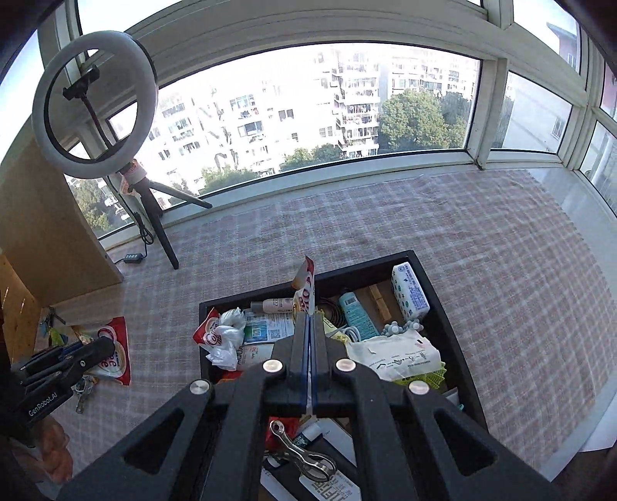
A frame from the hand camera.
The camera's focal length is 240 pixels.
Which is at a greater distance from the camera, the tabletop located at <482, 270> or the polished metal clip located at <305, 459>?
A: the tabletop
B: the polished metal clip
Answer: A
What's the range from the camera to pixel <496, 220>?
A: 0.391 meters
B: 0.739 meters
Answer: A
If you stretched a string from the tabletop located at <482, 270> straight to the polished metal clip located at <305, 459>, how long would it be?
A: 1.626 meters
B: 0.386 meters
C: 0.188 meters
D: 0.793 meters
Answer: B
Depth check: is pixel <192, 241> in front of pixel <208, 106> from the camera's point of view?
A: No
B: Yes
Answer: A
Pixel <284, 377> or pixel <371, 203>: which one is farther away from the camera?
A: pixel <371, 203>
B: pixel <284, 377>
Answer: A
